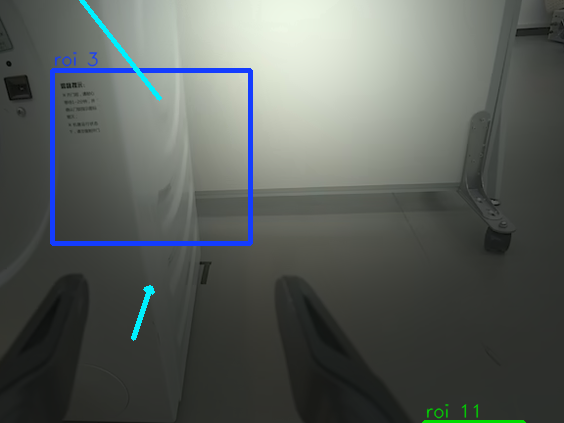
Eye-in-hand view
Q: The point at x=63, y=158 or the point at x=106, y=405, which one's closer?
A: point at x=63, y=158
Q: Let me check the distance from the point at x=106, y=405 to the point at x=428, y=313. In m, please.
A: 0.565
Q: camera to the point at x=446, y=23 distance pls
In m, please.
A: 1.005
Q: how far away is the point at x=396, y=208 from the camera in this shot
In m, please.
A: 1.248
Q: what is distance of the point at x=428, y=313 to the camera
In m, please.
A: 0.879
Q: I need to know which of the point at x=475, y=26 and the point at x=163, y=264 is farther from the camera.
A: point at x=475, y=26
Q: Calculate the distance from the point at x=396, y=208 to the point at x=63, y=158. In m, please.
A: 0.945
